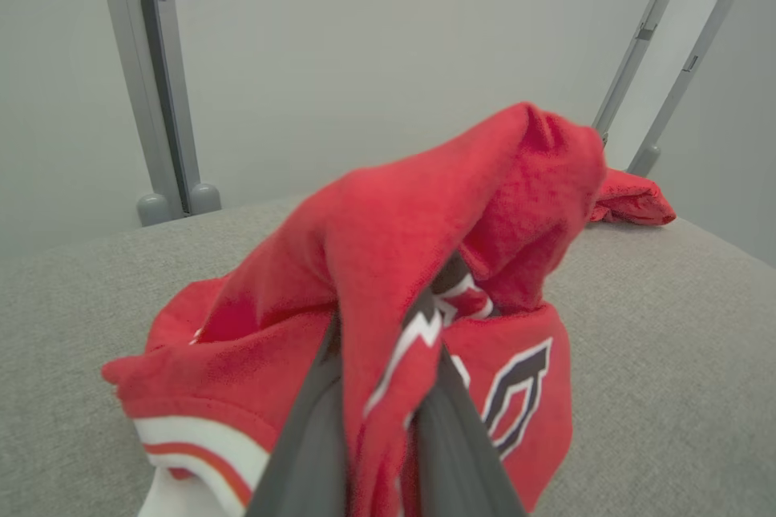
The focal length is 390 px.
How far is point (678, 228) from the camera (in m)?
0.387
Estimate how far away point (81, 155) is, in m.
0.437
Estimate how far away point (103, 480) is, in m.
0.141
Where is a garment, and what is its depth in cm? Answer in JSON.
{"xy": [632, 201], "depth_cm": 33.6}
